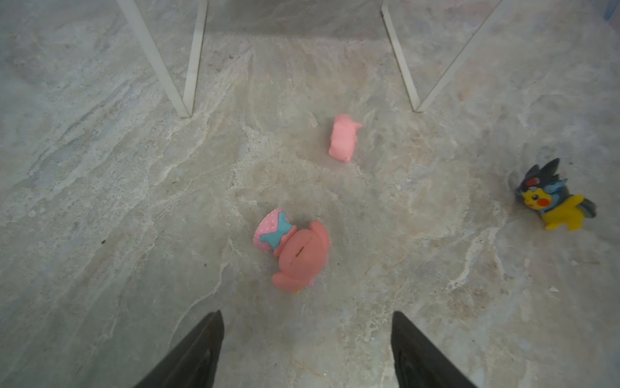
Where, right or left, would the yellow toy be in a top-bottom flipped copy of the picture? right
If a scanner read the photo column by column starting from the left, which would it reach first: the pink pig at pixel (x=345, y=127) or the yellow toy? the pink pig
